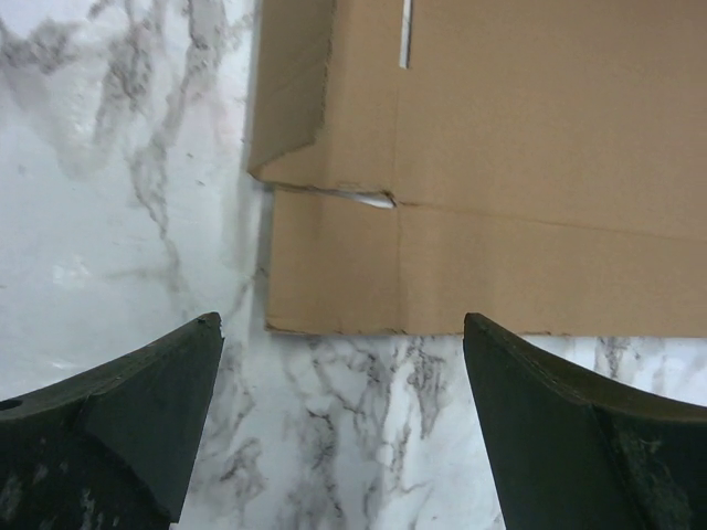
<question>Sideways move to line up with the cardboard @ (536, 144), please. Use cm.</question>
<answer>9.9 centimeters right, roughly.</answer>
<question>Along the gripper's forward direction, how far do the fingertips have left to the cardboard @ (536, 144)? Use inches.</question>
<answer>I'd say 4.4 inches.</answer>
